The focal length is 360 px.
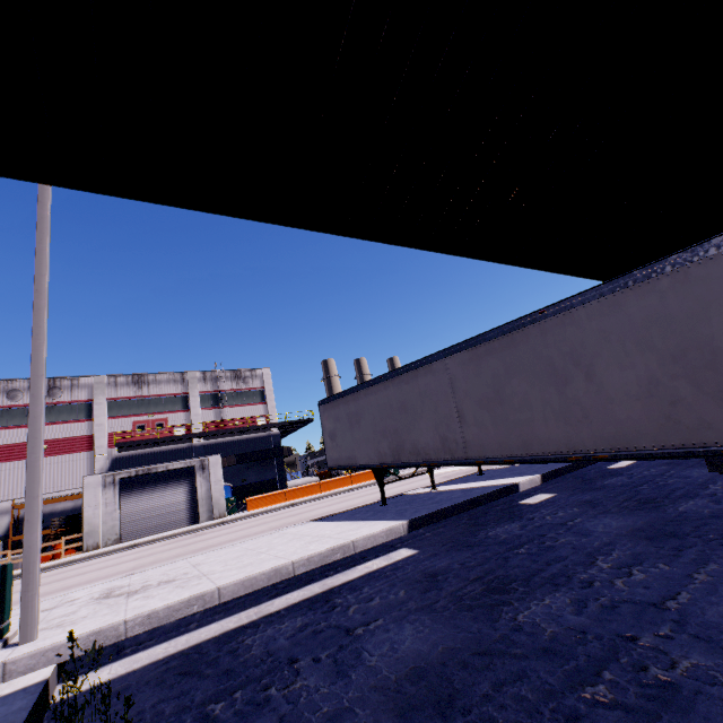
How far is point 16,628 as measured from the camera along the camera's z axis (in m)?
5.63

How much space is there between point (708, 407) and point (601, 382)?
4.45 ft

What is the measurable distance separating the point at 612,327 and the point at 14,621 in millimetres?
11796

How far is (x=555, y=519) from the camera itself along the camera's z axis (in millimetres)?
7723

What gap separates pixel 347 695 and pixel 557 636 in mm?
2196

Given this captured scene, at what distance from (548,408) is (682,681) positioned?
4405mm

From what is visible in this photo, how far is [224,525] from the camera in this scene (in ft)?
76.3

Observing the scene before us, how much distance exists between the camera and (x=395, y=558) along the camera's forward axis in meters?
7.10

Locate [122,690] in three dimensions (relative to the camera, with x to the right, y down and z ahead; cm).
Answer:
(-280, 385, 423)

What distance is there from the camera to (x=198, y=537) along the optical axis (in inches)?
756

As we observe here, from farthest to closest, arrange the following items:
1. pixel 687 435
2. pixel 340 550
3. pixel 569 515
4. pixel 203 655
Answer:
pixel 569 515, pixel 340 550, pixel 687 435, pixel 203 655

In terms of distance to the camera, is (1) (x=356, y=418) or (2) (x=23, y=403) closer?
(1) (x=356, y=418)

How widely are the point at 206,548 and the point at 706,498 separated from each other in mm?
14752

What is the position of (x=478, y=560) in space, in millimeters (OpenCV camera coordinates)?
(1999, 3408, 6180)

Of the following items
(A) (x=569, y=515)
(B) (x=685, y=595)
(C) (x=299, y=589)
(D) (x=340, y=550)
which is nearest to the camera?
(B) (x=685, y=595)

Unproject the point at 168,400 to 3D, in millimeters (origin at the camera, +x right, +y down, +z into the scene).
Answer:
(-19614, 3969, 36812)

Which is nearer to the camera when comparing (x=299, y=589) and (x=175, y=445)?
(x=299, y=589)

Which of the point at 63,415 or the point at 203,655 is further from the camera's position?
the point at 63,415

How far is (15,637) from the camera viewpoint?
5465 millimetres

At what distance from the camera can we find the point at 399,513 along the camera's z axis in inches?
363

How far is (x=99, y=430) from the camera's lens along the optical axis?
108ft

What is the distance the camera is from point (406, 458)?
1045 cm

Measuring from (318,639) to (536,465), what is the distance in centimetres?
1116
